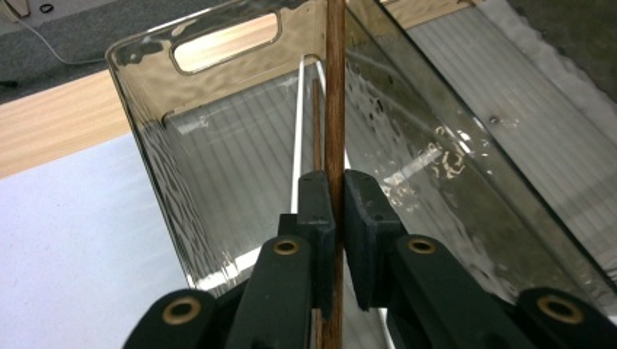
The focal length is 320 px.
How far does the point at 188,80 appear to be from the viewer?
248mm

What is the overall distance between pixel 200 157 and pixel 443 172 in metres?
0.177

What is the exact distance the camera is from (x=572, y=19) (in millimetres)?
258

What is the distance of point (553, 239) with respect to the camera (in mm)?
151

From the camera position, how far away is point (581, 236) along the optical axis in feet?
0.733

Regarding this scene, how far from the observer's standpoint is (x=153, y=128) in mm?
215

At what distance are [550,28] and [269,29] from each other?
24.6cm

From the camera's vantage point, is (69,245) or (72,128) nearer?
(69,245)

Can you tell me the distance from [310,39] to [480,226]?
194 millimetres

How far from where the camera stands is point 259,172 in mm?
241

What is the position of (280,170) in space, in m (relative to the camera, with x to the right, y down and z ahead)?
(-0.022, -0.003, 0.242)

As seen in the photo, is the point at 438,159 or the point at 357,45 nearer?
the point at 438,159

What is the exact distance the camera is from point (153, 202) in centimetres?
23.3

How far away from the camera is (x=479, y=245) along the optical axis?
196 mm

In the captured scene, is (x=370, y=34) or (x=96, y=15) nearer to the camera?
(x=370, y=34)

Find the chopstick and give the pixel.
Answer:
(335, 87)

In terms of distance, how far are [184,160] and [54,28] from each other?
4.482 ft

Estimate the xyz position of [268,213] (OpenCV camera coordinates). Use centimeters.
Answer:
(-2.9, 2.7, 22.9)
